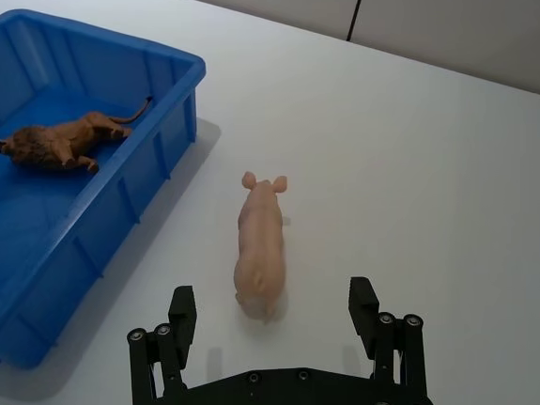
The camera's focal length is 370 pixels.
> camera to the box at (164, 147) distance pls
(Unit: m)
0.270 m, roughly.
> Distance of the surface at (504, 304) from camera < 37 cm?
Yes.
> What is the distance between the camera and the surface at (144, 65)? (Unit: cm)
Roughly 29.8 cm.
